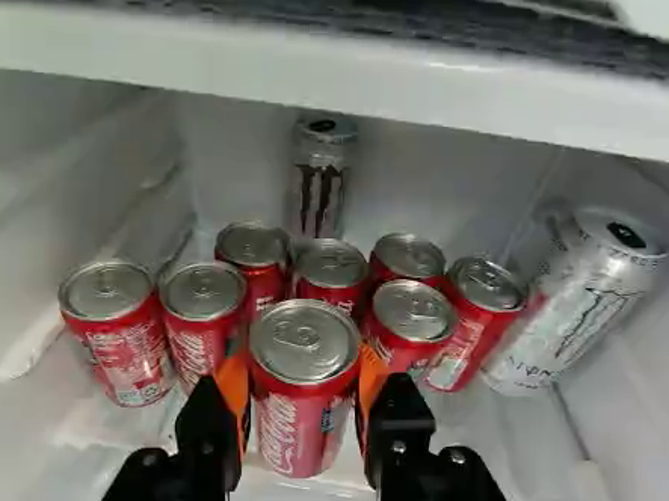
To get the red can near (109,302) sliding toward the tall silver can near (606,260), which side of it do I hit, right or left, camera view?
left
From the camera's view, which side of the red can near (109,302) should I push, right or left, to slide it toward the tall silver can near (606,260)?
left
Bucketing x into two bins where bin 0 is the right half, which does the fridge near (24,116) fall in, column 0 or column 1?
column 1
